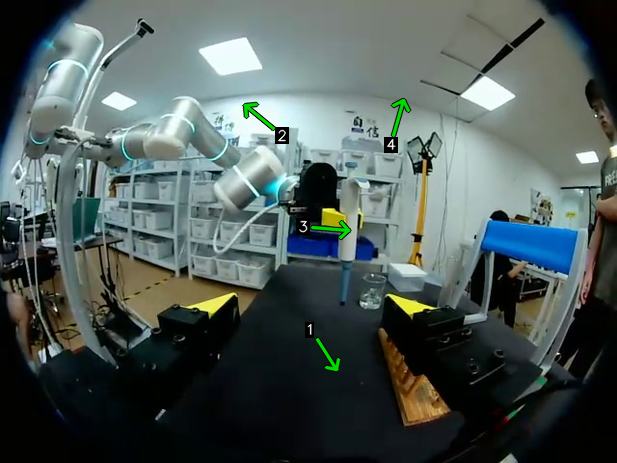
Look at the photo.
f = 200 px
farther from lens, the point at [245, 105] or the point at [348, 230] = the point at [245, 105]
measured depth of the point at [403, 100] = 2.25 m
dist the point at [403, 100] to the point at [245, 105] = 2.26 m
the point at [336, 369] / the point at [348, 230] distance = 0.23 m
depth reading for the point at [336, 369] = 0.27 m
